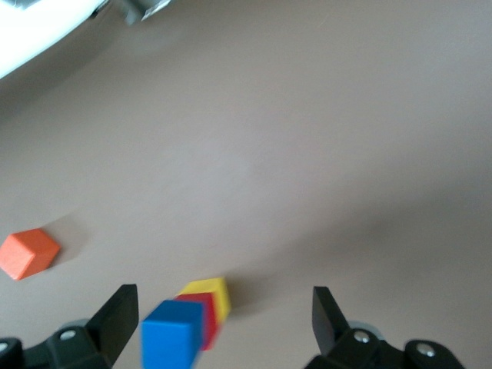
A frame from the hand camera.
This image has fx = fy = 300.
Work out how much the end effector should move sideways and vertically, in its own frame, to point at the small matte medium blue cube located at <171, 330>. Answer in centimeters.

It's 5.9 centimeters to the left and 8.6 centimeters down in the gripper's frame.

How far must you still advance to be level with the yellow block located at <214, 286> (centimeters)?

The yellow block located at <214, 286>: 22.0 centimeters.

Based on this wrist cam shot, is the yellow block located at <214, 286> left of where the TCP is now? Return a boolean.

True

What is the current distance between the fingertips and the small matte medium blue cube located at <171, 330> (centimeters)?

It measures 14.6 centimeters.

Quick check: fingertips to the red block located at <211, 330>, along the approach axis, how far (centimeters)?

About 15.8 centimeters along the axis.

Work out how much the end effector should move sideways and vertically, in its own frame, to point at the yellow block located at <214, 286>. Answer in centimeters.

To center the yellow block located at <214, 286> on the tool axis, the gripper moves 3.2 centimeters to the left and 10.0 centimeters down.

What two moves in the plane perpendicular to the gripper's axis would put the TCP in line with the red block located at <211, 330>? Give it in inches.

To line the gripper up with the red block located at <211, 330> in its own frame, it should move 1.2 inches to the left and 4.8 inches down.

